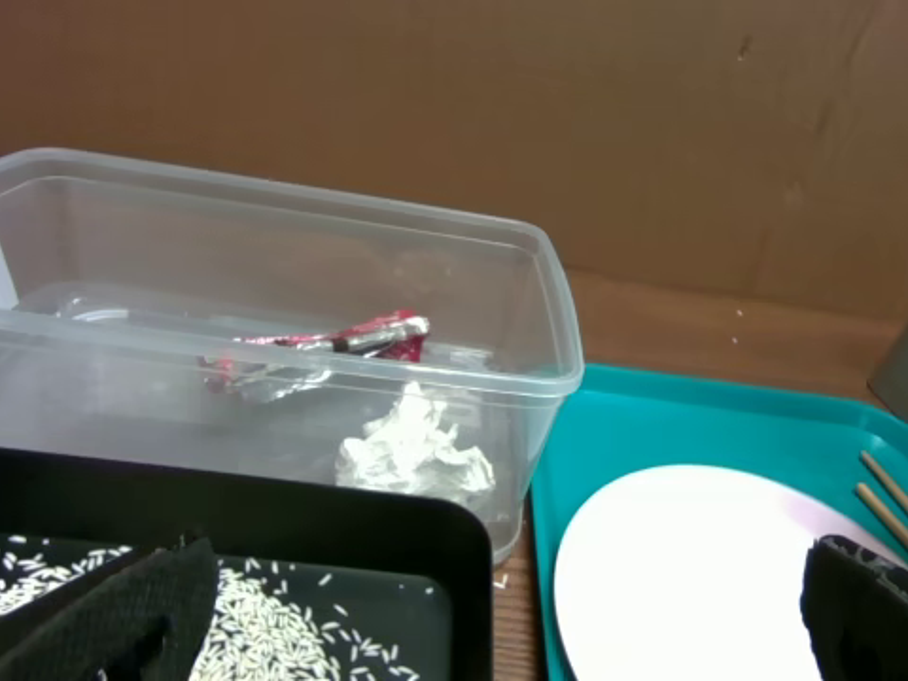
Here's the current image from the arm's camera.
Give me the side offset to the black tray at <400, 547>, measured from the fingertips. 50 mm to the left
How far forward, along the gripper's axis, is the black tray at <400, 547> from the tips of the jaws? Approx. 135 mm
